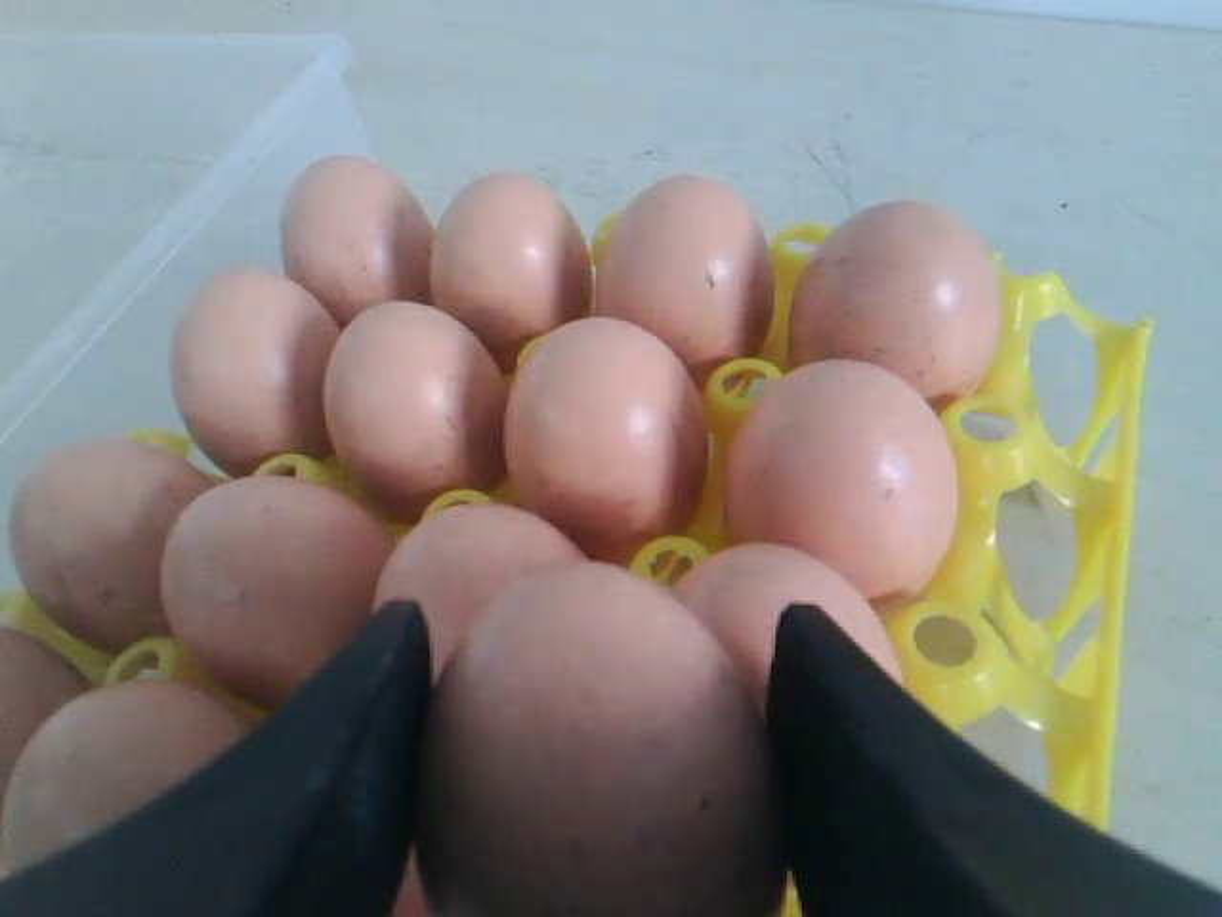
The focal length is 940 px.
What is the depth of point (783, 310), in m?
0.213
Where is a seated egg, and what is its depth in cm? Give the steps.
Position in the image: (608, 430)
Edges: (518, 369), (697, 499)
Apparent span = √((697 − 518)² + (499 − 369)²) = 221 px
Actual span ≈ 4.3 cm
Distance from the camera = focal length × actual span / apparent span = 940 × 4.3 / 221 = 18.3 cm
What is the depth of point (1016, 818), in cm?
7.3
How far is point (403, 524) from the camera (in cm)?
20.5
